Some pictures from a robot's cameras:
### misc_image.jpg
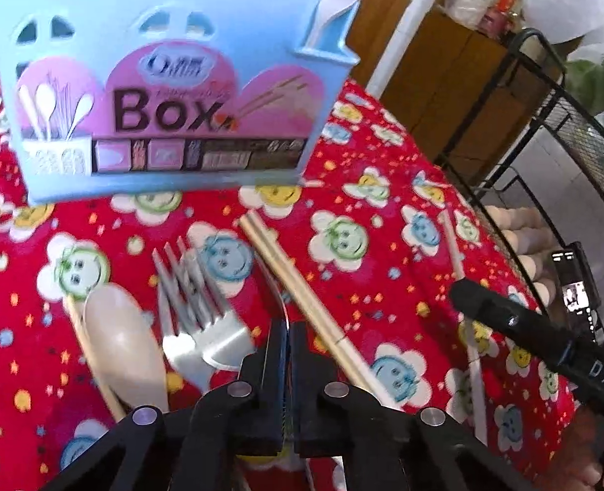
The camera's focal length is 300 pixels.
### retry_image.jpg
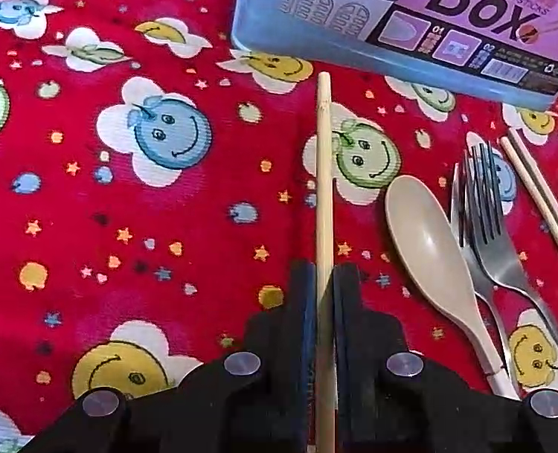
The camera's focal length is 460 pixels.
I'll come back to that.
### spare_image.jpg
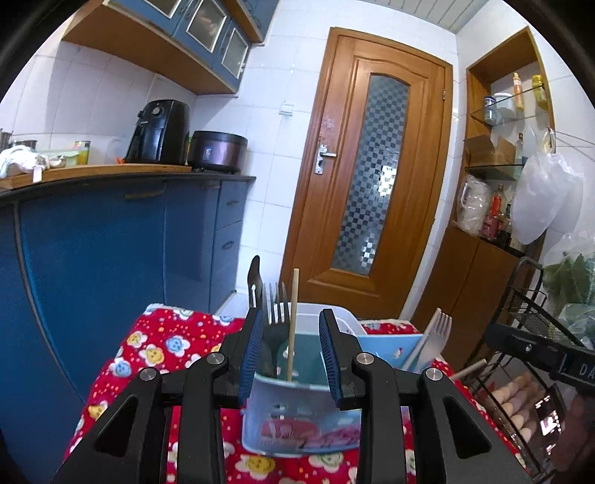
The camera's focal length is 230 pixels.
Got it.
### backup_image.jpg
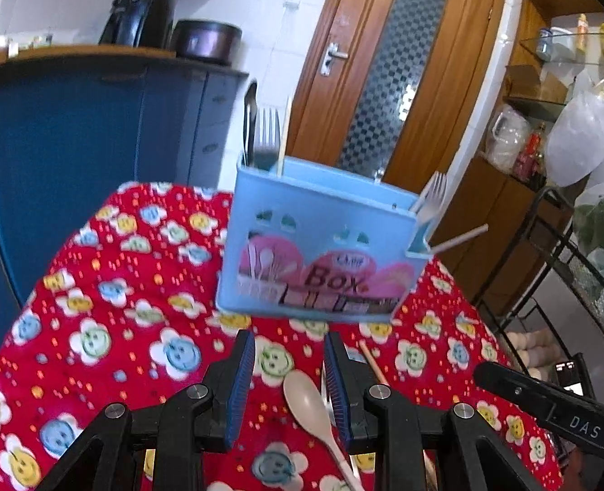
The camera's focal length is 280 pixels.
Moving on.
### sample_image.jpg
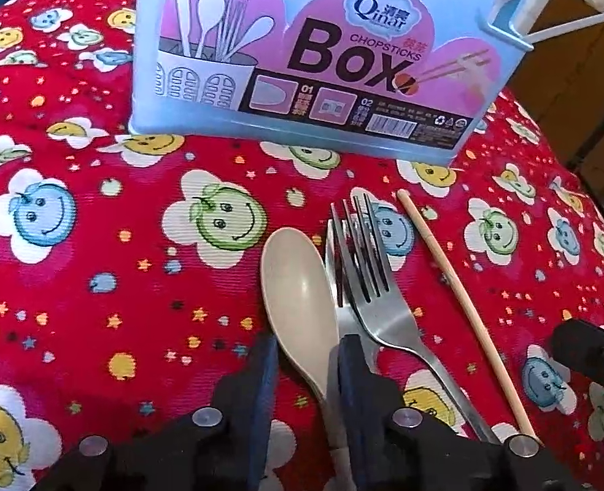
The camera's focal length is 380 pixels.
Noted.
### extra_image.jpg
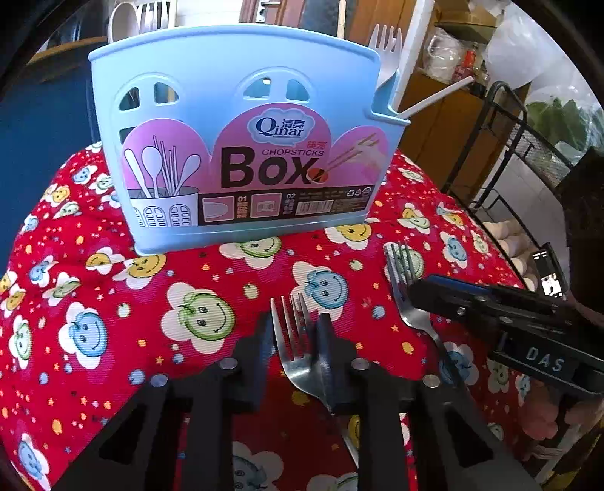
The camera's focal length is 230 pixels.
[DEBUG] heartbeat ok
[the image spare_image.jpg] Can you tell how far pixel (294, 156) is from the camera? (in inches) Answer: It's roughly 49.6 inches from the lens.
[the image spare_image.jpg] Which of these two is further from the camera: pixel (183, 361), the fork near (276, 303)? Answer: Farther: pixel (183, 361)
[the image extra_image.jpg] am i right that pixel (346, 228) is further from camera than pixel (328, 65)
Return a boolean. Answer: true
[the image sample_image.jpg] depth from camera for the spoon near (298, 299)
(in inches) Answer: It's roughly 5.1 inches from the lens.
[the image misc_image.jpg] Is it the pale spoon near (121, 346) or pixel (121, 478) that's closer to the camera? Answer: Pixel (121, 478) is closer.
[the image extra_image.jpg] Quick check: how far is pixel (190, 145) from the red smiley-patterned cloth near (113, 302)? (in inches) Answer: ~3.7 inches
